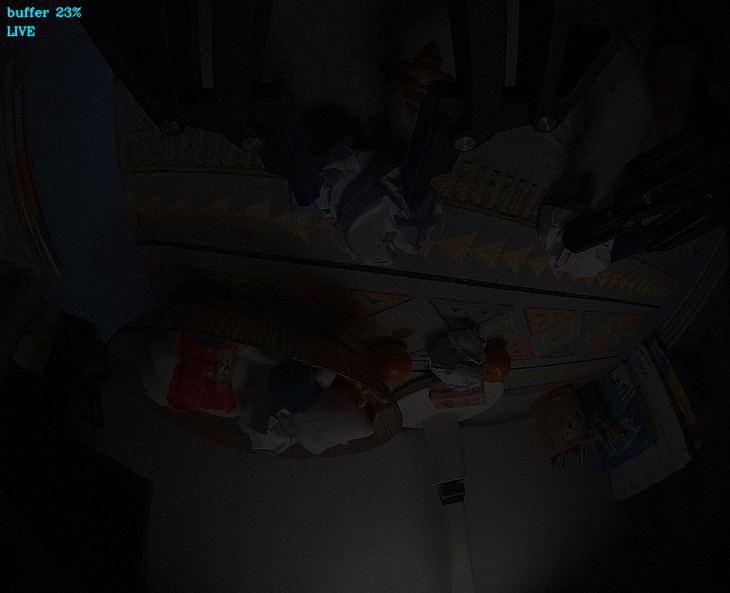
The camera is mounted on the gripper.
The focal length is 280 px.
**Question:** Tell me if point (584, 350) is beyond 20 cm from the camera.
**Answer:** yes

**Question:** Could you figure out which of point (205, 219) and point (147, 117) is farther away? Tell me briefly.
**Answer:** Looks like point (205, 219).

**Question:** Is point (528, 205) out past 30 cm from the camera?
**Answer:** no

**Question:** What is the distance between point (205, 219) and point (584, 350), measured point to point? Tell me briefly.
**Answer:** ~47.5 cm

